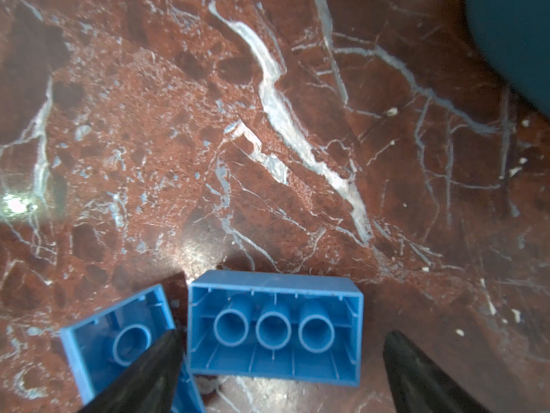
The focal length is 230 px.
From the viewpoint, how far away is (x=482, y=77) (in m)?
0.102

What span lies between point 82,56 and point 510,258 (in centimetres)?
21.8

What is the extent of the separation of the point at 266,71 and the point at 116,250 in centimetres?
10.7

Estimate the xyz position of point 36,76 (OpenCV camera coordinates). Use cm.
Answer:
(-11.7, -6.0, 11.7)

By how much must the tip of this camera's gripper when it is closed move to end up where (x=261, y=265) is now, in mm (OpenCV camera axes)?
(-7, -25, 15)

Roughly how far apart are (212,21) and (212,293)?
0.379 feet

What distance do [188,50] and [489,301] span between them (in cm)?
17.5

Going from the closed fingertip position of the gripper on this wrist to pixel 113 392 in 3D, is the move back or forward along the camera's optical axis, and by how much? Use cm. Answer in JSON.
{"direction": "back", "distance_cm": 3.1}

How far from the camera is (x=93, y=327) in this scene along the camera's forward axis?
82mm

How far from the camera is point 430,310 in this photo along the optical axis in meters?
0.104

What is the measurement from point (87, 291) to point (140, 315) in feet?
0.137

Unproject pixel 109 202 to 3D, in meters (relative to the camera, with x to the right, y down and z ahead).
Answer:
(-0.080, -0.002, 0.114)

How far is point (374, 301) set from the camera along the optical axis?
0.105m

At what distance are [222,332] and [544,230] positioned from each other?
0.144 m

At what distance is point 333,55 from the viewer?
0.107 meters

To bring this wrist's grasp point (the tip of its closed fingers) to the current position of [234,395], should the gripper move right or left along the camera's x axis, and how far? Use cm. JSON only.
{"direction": "left", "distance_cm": 2.0}

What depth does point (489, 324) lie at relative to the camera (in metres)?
0.102

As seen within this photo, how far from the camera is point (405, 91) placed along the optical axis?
10.4 centimetres

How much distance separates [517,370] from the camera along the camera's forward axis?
10.1 centimetres

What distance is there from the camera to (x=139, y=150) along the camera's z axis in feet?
0.371

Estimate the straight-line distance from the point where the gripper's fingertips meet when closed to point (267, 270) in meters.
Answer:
0.028

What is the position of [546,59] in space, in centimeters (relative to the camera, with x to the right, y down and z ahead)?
(9.2, -4.7, 7.8)
